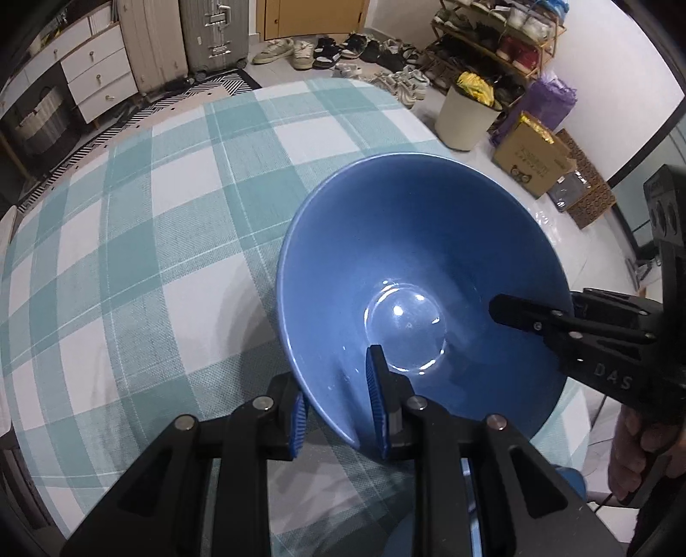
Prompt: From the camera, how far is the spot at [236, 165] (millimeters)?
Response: 231 mm.

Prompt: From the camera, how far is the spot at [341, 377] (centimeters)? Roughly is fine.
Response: 12 cm.

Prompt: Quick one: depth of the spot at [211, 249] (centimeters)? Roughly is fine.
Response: 20 cm.

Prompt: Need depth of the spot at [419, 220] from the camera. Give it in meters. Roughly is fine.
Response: 0.17 m.

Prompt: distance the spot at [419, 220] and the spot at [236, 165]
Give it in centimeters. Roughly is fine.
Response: 19 cm.

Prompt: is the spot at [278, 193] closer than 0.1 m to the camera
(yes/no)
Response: No.

